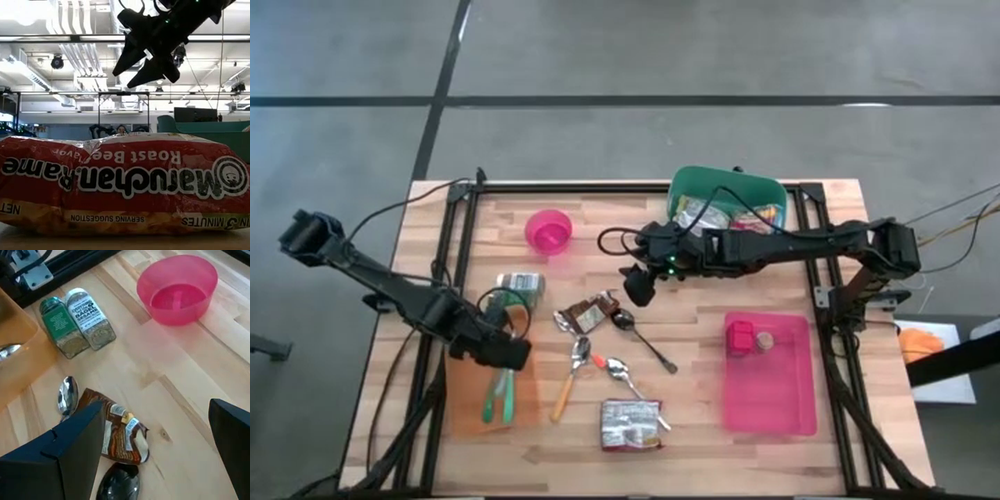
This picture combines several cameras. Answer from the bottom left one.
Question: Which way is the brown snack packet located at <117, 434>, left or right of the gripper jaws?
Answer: left

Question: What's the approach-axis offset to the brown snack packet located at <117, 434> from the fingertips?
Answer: 12.2 centimeters

